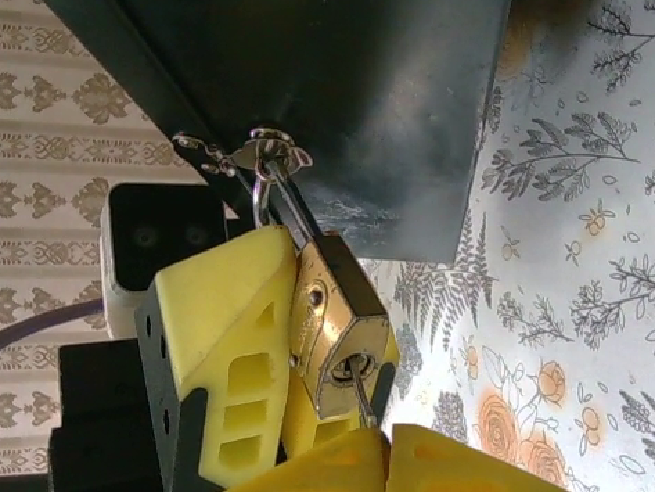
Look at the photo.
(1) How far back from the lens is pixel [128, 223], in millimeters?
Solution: Pixel [128, 223] sits about 198 mm away.
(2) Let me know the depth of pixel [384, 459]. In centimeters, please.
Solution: About 7.7 cm from the camera.
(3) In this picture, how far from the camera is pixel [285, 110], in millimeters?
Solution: Roughly 135 mm from the viewpoint.
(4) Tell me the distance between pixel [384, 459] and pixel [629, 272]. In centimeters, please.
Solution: I'd say 13.7 cm.
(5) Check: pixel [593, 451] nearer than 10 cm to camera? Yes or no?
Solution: no
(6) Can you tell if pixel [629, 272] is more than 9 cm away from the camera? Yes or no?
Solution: yes
